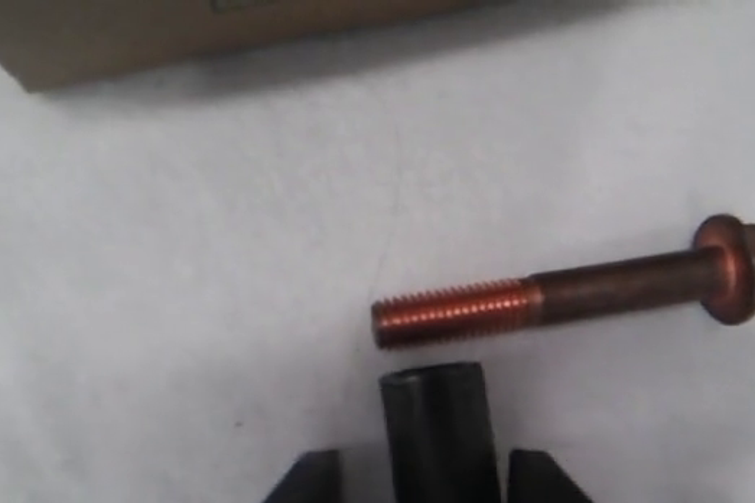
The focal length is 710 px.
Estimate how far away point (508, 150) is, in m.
0.141
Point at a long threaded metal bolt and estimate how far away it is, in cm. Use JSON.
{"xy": [575, 288], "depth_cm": 13.1}
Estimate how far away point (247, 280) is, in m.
0.129
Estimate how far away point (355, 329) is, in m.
0.132
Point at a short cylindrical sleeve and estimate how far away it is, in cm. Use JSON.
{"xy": [443, 477], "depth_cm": 11.8}
